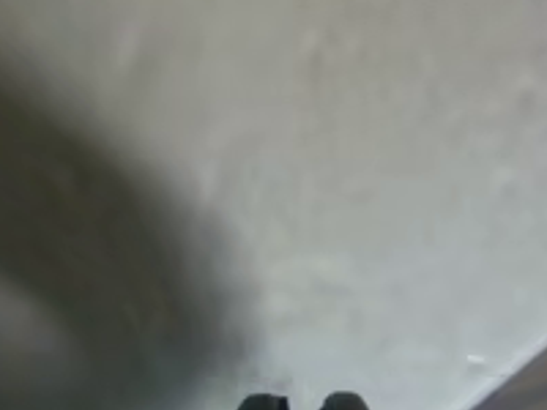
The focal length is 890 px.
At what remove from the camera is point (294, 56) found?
195 mm

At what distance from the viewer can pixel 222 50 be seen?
0.624ft

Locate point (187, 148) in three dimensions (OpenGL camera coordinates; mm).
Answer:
(-18, 12, -188)

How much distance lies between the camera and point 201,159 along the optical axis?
7.47 inches

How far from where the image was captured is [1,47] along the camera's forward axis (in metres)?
0.169

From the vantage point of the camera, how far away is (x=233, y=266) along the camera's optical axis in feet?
0.642

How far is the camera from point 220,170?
0.192m

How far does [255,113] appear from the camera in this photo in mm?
193

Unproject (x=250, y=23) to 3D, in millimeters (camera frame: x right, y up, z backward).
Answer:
(-5, 40, -192)

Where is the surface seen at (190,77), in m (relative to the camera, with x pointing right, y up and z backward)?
(-0.017, 0.027, -0.187)

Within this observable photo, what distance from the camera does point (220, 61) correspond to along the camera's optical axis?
0.190 m

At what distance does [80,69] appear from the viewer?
0.177m
